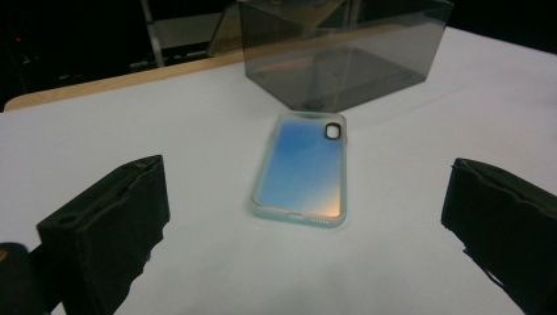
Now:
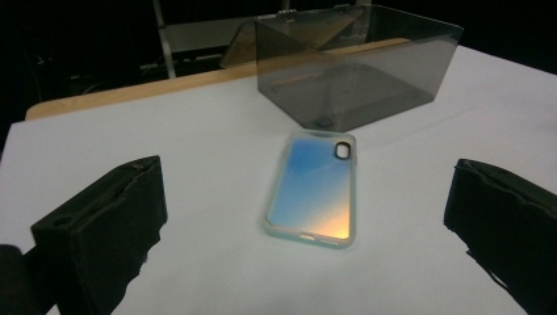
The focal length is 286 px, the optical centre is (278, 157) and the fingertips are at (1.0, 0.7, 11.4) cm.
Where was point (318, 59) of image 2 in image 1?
[307, 43]
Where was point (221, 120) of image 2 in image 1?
[207, 105]
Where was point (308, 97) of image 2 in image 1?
[295, 79]
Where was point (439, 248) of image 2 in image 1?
[433, 226]
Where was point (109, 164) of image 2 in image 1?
[90, 154]
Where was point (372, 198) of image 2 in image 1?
[363, 177]
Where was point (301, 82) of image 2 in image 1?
[288, 63]
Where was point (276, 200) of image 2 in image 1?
[264, 181]
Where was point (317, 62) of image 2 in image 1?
[305, 46]
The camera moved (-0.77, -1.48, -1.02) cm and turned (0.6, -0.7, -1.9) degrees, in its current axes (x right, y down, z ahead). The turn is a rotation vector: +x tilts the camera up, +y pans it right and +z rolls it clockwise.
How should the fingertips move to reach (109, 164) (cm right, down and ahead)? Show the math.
In image 1: (90, 154)
Lens distortion: small
Without the rotation = (90, 154) rotated by (-0.6, 0.7, 1.9) degrees = (95, 151)
Parallax in x = 95 - 109 = -14 px
Pixels from centre = 95 - 278 = -183 px
Depth = (focal length × move right - pixels from centre × move ahead) / parallax = (286 × (-0.77) - (-183) × (-1.02)) / (-14) = (-220.22 - 186.66) / (-14) = -406.88 / (-14) = 29.1 cm
Right of the camera = (x - centre x) × depth / focal length = (109 - 278) × 29.1 / 286 = -17.2 cm
Down from the camera = (y - centre y) × depth / focal length = (164 - 157) × 29.1 / 286 = 0.7 cm
Offset = (right, down, depth) - fingertips = (-17.2, 0.7, 29.1) - (1.0, 0.7, 11.4) = (-18.2, 0.0, 17.7) cm
Between the fingers? no
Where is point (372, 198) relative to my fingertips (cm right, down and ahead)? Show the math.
In image 1: (363, 177)
Lens distortion: small
Without the rotation = (363, 177) rotated by (-0.6, 0.7, 1.9) degrees = (366, 183)
Parallax in y = 183 - 198 = -15 px
Pixels from centre = 183 - 157 = 26 px
Depth = (focal length × move down - pixels from centre × move ahead) / parallax = (286 × (-1.48) - 26 × (-1.02)) / (-15) = (-423.28 - (-26.52)) / (-15) = -396.76 / (-15) = 26.5 cm
Right of the camera = (x - centre x) × depth / focal length = (372 - 278) × 26.5 / 286 = 8.7 cm
Down from the camera = (y - centre y) × depth / focal length = (198 - 157) × 26.5 / 286 = 3.8 cm
Offset = (right, down, depth) - fingertips = (8.7, 3.8, 26.5) - (1.0, 0.7, 11.4) = (7.7, 3.1, 15.1) cm
Between the fingers? no
